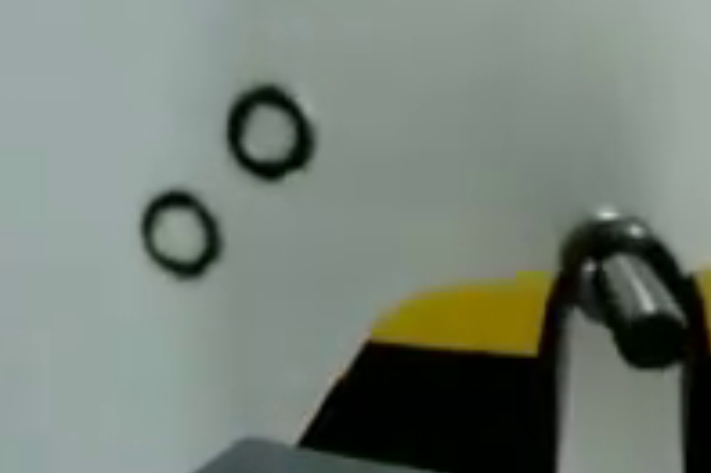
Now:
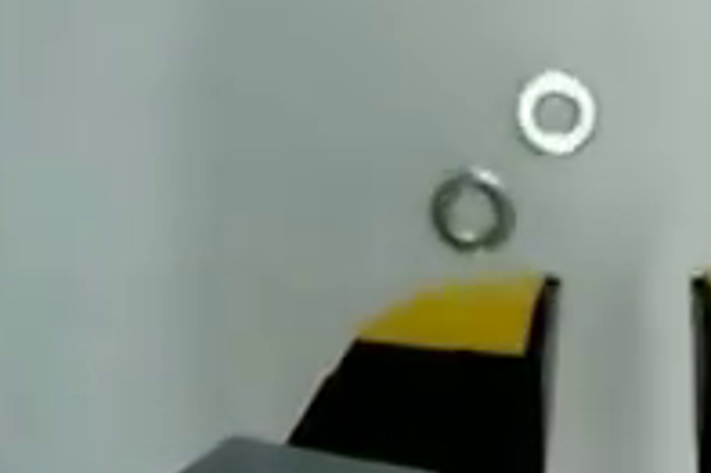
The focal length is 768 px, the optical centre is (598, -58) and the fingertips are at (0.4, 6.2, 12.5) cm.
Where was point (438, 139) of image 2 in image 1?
[155, 139]
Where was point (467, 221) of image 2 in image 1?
[177, 235]
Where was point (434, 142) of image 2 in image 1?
[152, 143]
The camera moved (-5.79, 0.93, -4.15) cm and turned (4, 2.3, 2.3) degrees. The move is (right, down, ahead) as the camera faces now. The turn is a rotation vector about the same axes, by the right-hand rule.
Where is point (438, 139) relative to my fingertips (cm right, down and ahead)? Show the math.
In image 1: (155, 139)
Lens distortion: too large to triangulate
Depth: about 17.1 cm
Right of the camera: about -3.7 cm
Down from the camera: about 4.6 cm
Offset = (right, down, depth) - fingertips = (-3.7, 4.6, 17.1) - (0.4, 6.2, 12.5) = (-4.1, -1.6, 4.6) cm
Between the fingers? no
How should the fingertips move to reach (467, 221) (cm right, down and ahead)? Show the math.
In image 1: (177, 235)
Lens distortion: too large to triangulate
Depth: about 16.6 cm
Right of the camera: about -3.0 cm
Down from the camera: about 6.4 cm
Offset = (right, down, depth) - fingertips = (-3.0, 6.4, 16.6) - (0.4, 6.2, 12.5) = (-3.4, 0.2, 4.1) cm
Between the fingers? no
